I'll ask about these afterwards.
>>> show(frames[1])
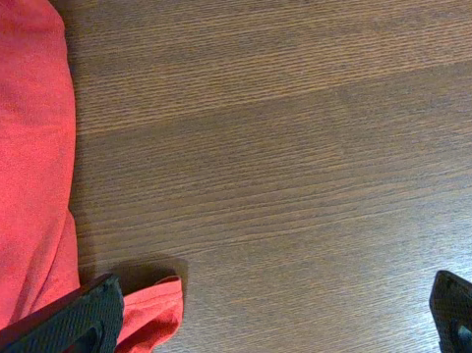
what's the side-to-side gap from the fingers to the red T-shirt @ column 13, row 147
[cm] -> 18.0 centimeters to the left.
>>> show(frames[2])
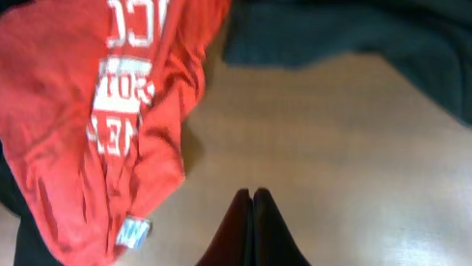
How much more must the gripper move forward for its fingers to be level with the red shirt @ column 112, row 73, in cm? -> ~24.3 centimeters.
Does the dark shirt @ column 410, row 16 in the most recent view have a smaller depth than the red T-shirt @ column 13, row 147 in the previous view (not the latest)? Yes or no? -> No.
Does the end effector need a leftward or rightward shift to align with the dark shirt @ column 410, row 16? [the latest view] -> Right.
